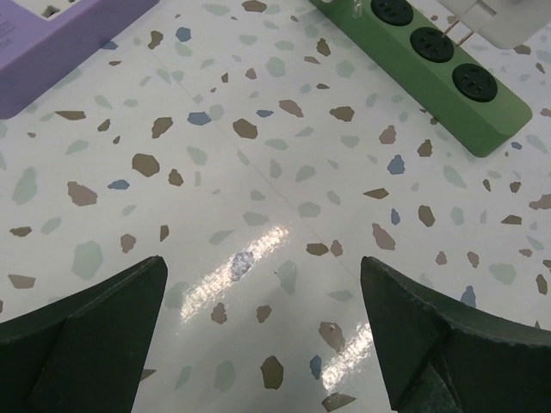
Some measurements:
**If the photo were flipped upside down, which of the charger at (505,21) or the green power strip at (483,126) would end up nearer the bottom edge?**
The charger

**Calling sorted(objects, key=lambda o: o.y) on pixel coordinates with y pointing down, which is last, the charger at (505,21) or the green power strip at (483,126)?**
The green power strip

